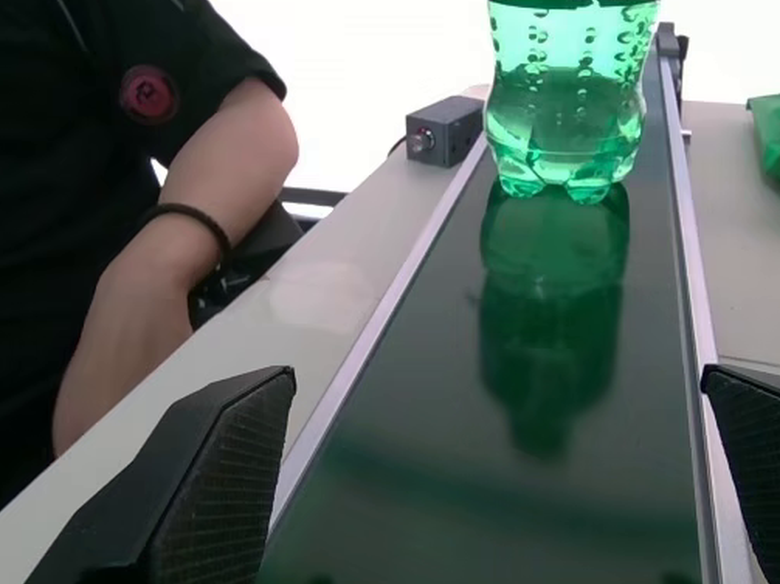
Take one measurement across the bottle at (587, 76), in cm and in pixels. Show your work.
True size ≈ 5.2 cm
Edge pixels: (496, 75), (641, 78)
Size in pixels = √((641 - 496)² + (78 - 75)²) = 145 px
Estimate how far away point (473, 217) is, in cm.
23.3
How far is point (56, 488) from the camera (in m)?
0.221
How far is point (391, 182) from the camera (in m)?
0.439
